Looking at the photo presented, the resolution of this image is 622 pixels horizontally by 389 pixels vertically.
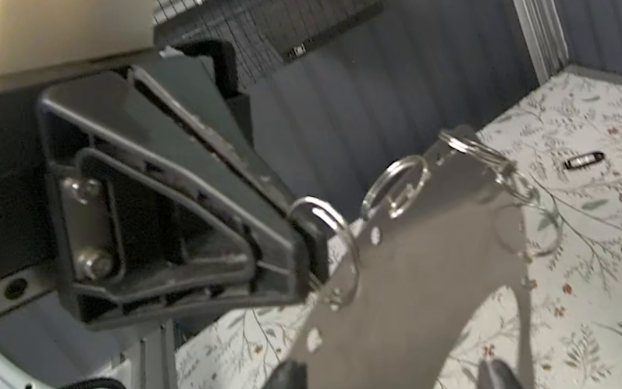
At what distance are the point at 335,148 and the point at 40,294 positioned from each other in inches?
26.18

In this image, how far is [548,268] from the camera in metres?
0.545

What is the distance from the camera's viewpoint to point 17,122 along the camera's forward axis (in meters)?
0.145

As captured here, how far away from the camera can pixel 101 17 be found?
0.165 metres

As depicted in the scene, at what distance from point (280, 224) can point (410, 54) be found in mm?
741

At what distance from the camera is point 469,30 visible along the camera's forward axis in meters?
0.827

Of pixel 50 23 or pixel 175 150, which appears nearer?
pixel 175 150

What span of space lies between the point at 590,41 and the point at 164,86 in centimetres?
83.6

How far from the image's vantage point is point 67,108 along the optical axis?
139mm

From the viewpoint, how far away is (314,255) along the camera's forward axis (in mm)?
123

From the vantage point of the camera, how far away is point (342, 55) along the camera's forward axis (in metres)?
0.777

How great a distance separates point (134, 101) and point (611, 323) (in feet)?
1.526

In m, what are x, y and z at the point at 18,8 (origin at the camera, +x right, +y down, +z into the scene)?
(-0.078, -0.048, 0.149)

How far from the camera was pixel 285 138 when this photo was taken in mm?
797

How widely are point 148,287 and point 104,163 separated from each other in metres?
0.032

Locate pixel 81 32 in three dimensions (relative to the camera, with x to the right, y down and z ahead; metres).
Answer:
(-0.068, -0.047, 0.164)

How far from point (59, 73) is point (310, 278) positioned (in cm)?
9.2

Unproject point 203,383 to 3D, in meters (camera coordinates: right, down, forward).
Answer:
(-0.119, 0.200, 0.695)

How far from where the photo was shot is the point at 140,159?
0.445 ft
